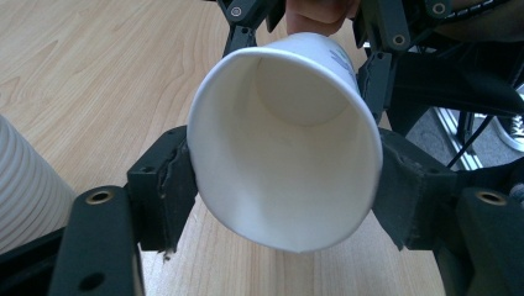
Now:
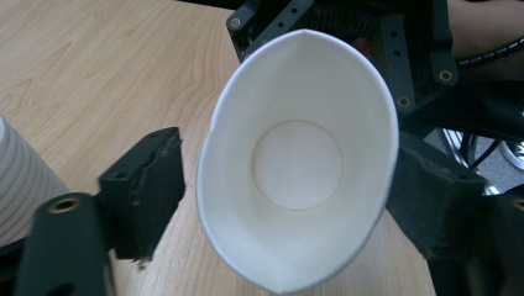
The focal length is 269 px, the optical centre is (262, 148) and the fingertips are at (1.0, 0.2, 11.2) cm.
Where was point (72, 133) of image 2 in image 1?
[62, 127]
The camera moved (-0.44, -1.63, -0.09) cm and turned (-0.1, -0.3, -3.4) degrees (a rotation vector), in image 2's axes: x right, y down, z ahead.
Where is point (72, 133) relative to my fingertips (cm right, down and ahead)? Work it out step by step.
Same point in image 1: (62, 127)
Lens distortion: small
Corrected for the turn = (62, 127) rotated by (0.1, 0.3, 3.4) degrees = (66, 115)
Shift in y = 115 - 133 = -18 px
Pixels from centre = 115 - 148 = -33 px
Depth = (focal length · move down - pixels from centre · move ahead) / shift = (269 · (-1.63) - (-33) · (-0.09)) / (-18) = (-438.47 - 2.97) / (-18) = -441.44 / (-18) = 24.5 cm
Right of the camera ≈ -17.5 cm
Down from the camera ≈ -1.3 cm
Offset = (right, down, depth) - fingertips = (-17.5, -1.3, 24.5) - (1.0, 0.2, 11.2) = (-18.5, -1.5, 13.3) cm
Between the fingers? no
